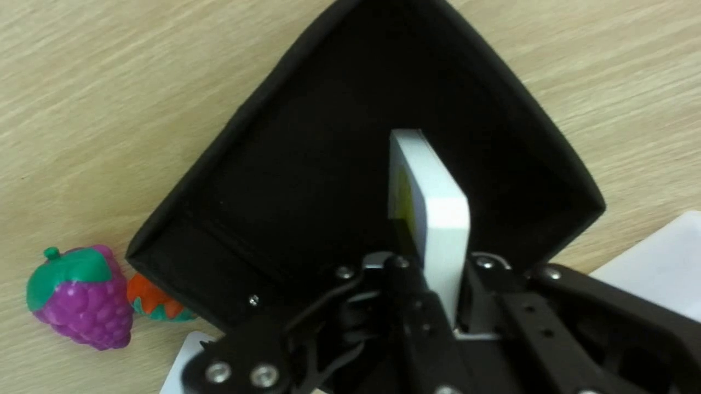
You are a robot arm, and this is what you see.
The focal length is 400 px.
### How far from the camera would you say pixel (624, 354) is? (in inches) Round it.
4

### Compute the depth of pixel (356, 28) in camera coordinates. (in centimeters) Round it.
19

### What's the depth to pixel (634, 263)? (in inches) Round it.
10

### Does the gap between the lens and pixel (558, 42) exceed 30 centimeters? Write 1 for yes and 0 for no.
0

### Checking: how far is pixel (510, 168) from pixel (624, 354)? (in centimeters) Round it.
13

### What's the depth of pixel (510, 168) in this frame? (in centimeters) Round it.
22

